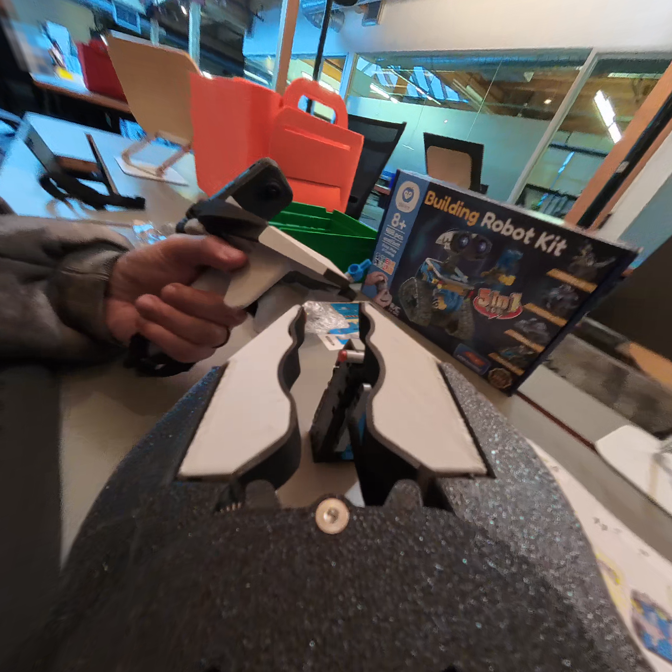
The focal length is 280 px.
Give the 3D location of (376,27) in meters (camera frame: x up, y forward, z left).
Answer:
(4.681, 4.273, -0.607)

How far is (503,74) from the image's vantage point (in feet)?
11.55

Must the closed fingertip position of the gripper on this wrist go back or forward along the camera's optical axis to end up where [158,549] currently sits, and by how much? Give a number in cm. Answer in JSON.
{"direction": "back", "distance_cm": 10.2}

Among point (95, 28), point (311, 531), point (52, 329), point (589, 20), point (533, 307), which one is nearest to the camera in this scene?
point (311, 531)

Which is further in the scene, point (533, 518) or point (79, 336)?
point (79, 336)

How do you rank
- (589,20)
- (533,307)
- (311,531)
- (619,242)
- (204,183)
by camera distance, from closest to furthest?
1. (311,531)
2. (619,242)
3. (533,307)
4. (204,183)
5. (589,20)

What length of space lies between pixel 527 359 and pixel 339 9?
6.99 metres

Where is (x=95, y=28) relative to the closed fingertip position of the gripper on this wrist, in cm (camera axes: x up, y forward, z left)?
(430.9, 381.7, 339.2)

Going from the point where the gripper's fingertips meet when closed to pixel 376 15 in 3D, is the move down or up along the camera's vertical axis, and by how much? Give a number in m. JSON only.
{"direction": "up", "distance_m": 4.794}

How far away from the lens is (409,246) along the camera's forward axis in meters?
0.47

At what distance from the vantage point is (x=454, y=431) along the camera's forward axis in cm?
7.2

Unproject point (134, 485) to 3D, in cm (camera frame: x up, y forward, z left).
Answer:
(-3.2, 6.0, 4.3)

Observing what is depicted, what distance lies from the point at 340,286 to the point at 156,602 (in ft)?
0.48

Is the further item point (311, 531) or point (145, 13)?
point (145, 13)

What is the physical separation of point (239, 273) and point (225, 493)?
153 millimetres

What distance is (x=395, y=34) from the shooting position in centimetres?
406.3

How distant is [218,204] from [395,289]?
37.5 centimetres

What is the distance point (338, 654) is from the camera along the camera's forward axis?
0.123 feet

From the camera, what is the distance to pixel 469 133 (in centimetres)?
373.6

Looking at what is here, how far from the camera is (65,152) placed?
2.612ft

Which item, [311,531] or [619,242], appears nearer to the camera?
[311,531]

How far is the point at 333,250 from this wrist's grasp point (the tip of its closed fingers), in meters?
0.38

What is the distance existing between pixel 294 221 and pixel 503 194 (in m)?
3.98

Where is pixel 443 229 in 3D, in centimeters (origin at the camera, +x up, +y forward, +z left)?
(16.0, 42.3, -16.2)

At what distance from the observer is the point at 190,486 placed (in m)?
0.06

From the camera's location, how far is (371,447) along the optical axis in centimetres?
7.3

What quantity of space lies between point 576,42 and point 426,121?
1733 millimetres
